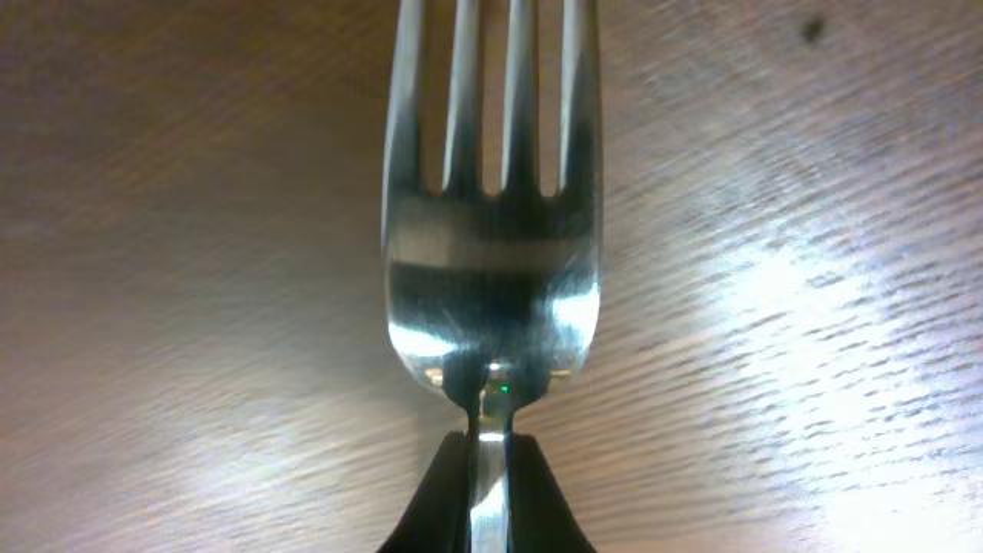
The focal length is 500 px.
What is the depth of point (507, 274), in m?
0.065
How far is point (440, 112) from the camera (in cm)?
6.3
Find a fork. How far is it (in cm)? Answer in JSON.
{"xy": [489, 254], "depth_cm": 6.5}
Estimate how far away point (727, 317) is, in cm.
8.8
